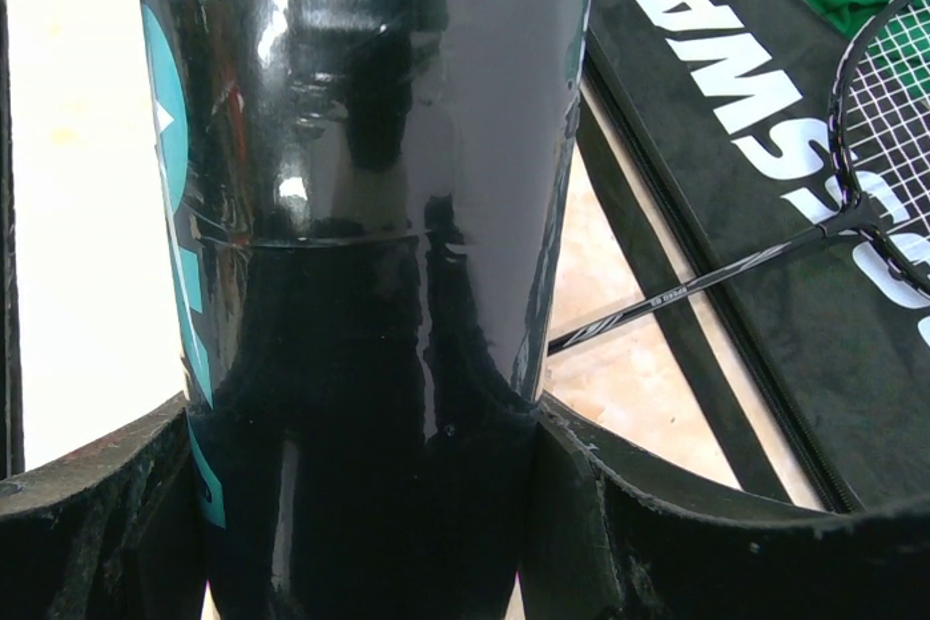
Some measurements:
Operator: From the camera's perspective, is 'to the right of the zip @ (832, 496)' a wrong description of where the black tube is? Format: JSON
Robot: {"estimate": "yes"}
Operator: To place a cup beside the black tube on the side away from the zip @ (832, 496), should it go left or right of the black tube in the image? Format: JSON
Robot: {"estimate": "left"}
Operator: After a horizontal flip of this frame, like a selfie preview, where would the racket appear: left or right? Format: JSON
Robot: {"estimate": "left"}
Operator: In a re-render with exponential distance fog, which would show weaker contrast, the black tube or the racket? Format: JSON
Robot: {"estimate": "the racket"}
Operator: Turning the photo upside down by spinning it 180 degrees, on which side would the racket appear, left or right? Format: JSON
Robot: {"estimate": "left"}
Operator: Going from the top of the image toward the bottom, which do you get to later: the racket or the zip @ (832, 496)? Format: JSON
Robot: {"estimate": "the zip"}
